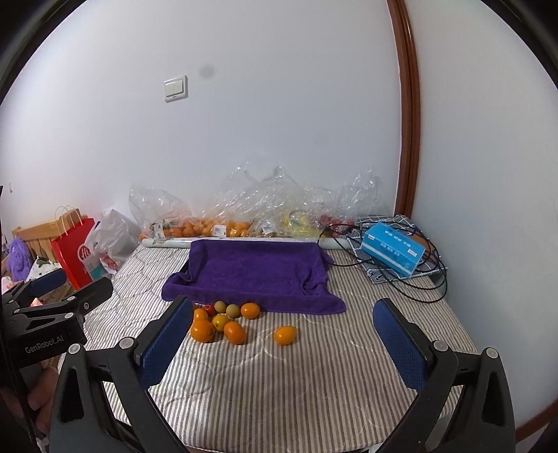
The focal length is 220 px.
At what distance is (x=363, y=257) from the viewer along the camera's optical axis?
533mm

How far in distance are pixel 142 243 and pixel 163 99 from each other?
50.8 centimetres

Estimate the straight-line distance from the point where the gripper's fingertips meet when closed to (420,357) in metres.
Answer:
0.086

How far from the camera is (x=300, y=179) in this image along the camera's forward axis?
700 mm

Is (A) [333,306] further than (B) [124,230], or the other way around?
(B) [124,230]

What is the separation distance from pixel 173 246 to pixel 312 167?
523 mm

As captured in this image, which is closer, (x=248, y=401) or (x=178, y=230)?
(x=248, y=401)

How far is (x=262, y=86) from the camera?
21.66 inches

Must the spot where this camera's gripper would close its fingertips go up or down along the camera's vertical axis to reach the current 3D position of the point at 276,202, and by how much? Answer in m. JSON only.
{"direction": "up", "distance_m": 0.145}

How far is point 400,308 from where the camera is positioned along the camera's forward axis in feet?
1.279

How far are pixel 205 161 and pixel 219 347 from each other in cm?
57.6

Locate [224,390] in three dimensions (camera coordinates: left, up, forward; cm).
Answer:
(9.1, -23.5, 25.9)

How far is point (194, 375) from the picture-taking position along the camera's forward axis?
277 millimetres

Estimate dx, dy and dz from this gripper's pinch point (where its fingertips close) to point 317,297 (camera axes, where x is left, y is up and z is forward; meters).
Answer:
(-0.063, -0.077, 0.262)

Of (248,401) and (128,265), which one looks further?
(128,265)

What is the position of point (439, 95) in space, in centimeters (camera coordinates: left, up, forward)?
(-46.1, 41.9, 39.8)

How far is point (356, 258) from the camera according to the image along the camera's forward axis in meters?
0.558

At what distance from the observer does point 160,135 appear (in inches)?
23.64

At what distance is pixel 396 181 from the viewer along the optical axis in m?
0.702

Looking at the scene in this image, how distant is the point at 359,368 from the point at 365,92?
759 millimetres

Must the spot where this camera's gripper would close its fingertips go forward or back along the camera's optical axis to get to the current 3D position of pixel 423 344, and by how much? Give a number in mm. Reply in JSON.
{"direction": "back", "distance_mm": 63}

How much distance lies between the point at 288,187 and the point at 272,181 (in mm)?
59

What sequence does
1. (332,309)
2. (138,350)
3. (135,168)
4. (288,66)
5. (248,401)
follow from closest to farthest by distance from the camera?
(138,350), (248,401), (332,309), (288,66), (135,168)

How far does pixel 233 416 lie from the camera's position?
0.221 metres

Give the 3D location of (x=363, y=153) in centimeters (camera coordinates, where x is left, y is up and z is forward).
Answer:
(-27.4, 28.8, 65.8)

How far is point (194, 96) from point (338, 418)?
2.868 ft

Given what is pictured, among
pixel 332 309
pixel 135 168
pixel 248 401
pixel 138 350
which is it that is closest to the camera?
pixel 138 350
